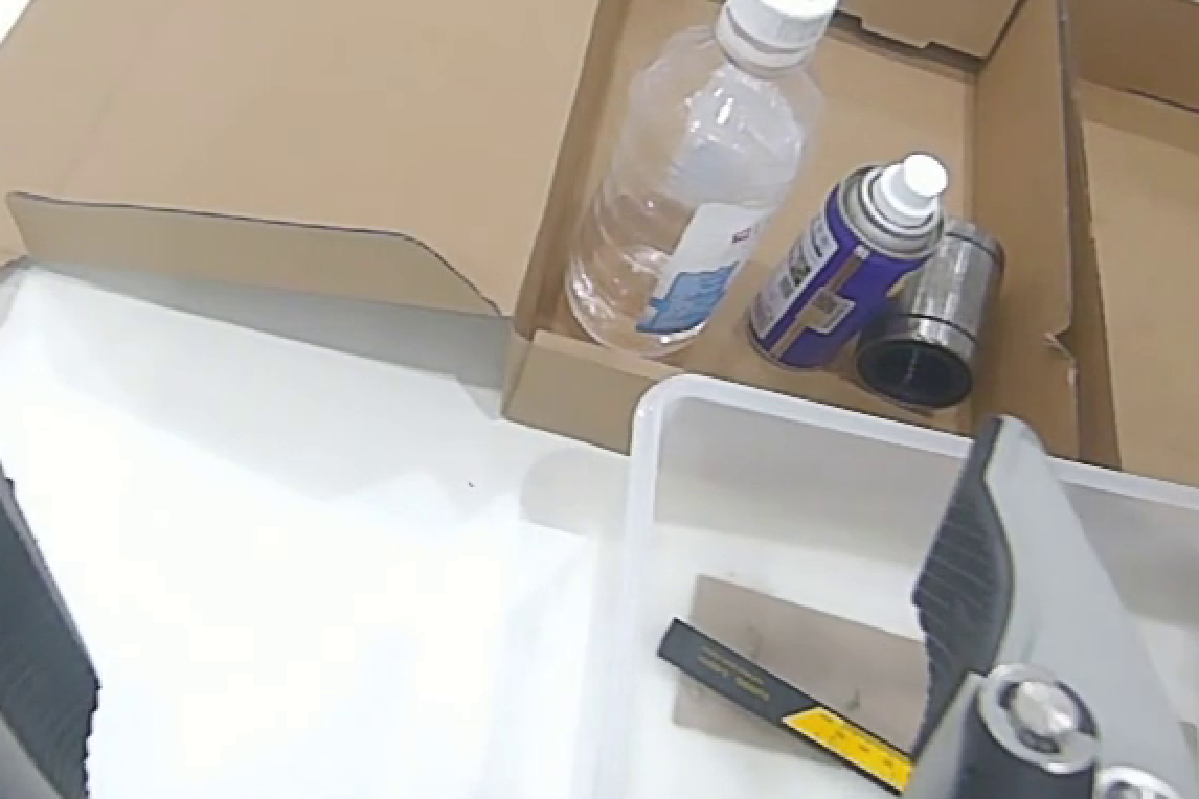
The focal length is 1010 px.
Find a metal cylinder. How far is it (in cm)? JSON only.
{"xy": [919, 352], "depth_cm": 41.1}
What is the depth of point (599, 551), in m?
0.396
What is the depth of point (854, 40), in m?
0.550
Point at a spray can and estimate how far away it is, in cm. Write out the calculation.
Location: (881, 214)
Opposite edges: (812, 222), (889, 290)
Span in the image = sqrt((889 - 812)^2 + (290 - 222)^2) = 103 px
Actual span: about 3.9 cm
Depth = focal length * actual span / span in the image = 1010 * 3.9 / 103 = 38.2 cm
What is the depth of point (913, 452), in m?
0.334
